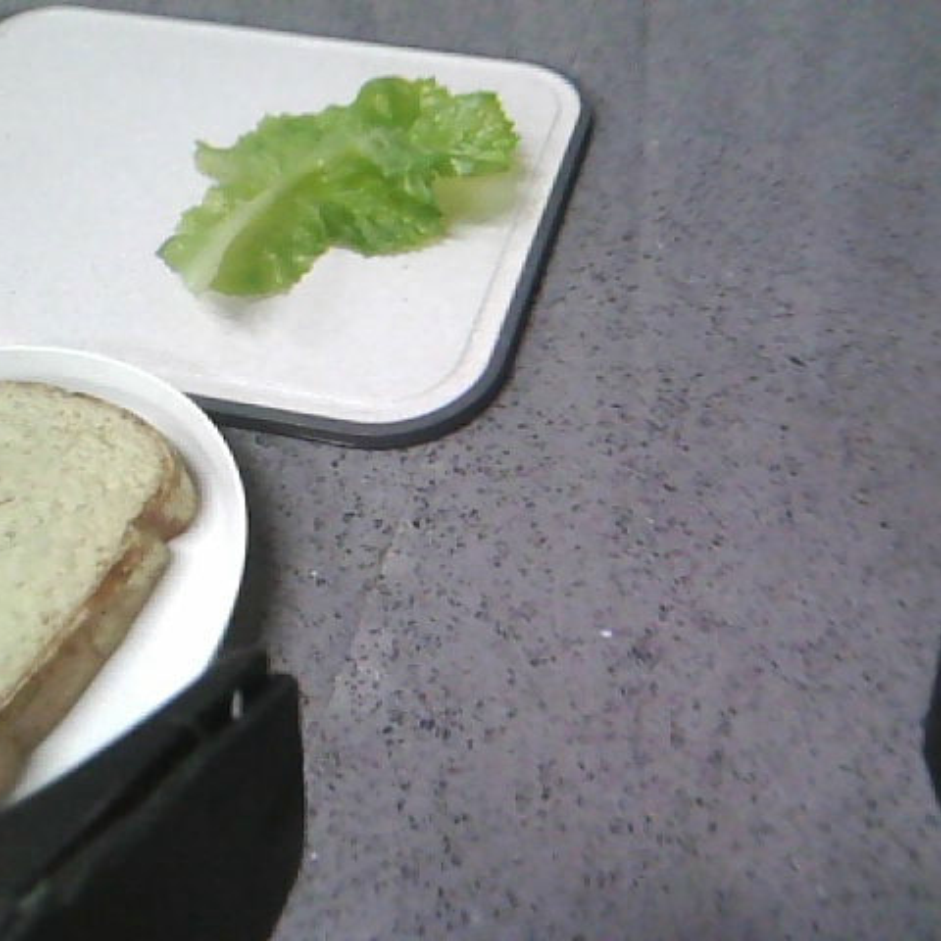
Question: Tell me the along-axis distance from the gripper's tips to the plate at <175, 636>. Tell me briefly.
Answer: 14 cm or so.

Question: Tell me the horizontal and vertical moves to align the end effector with the lettuce. Tell me briefly.
Answer: Needs 10 cm left and 4 cm up to point at the lettuce.

Question: Do you know how far the fingertips are from the bread? Tell me briefly.
Answer: About 23 cm straight-line.

Question: How much more forward travel do the fingers need to be level with the lettuce? Tell me briefly.
Answer: The lettuce: 30 cm.

Question: Could you tell me how far to the left or right the plate at <175, 636> is from the fingers? Tell me briefly.
Answer: About 12 cm left.

